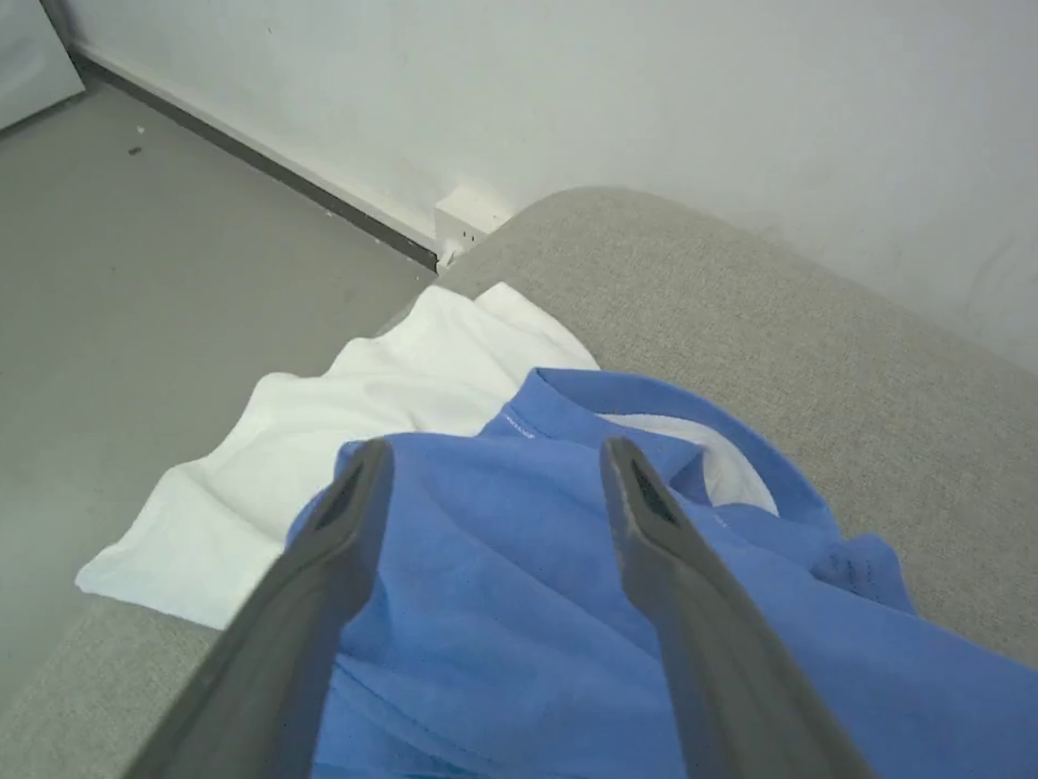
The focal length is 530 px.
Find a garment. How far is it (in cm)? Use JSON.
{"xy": [501, 683], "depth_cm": 14.3}
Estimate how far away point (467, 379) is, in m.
0.271
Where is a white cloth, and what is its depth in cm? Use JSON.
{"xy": [428, 377], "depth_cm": 27.3}
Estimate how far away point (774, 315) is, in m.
0.315
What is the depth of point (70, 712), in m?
0.187
